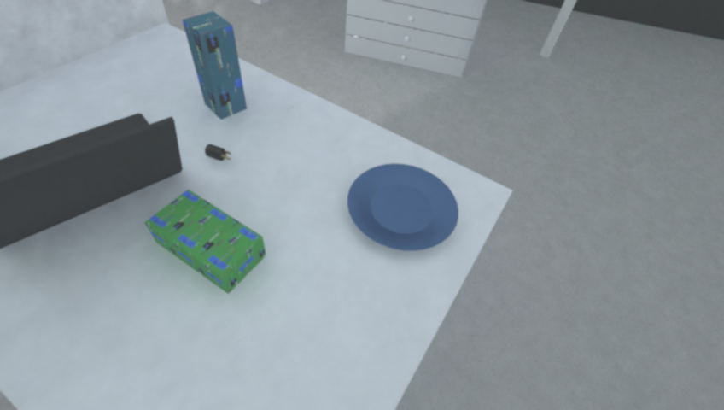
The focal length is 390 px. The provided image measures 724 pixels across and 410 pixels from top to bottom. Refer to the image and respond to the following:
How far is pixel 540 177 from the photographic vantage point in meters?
2.156

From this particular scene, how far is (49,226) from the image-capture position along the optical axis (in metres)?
0.693

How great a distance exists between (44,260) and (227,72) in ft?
1.634

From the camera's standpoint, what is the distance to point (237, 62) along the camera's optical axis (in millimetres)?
858

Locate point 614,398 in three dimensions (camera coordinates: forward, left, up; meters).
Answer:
(1.436, -0.936, -0.717)

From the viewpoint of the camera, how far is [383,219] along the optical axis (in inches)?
30.40

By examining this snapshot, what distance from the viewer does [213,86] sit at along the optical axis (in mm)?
853

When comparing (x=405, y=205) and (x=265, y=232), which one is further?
(x=405, y=205)

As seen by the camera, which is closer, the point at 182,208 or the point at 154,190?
the point at 182,208

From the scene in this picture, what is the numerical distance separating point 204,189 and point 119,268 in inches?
8.27

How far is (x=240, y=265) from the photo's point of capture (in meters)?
0.635

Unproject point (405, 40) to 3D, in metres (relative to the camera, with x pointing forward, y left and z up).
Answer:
(2.595, -0.295, 1.102)

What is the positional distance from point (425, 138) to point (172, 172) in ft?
5.590

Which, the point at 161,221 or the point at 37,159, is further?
the point at 37,159

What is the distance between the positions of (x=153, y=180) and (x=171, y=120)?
20.2 cm

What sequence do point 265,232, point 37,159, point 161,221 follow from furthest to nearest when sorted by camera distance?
point 37,159 > point 265,232 > point 161,221

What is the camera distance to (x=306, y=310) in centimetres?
64.2

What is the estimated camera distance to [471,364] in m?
1.469

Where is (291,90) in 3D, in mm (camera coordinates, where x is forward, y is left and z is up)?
(1023, 186, 303)

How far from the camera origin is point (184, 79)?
3.314ft

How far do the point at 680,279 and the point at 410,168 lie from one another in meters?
1.723

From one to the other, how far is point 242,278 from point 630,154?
253.5 centimetres

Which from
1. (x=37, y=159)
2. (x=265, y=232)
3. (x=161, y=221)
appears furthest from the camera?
(x=37, y=159)
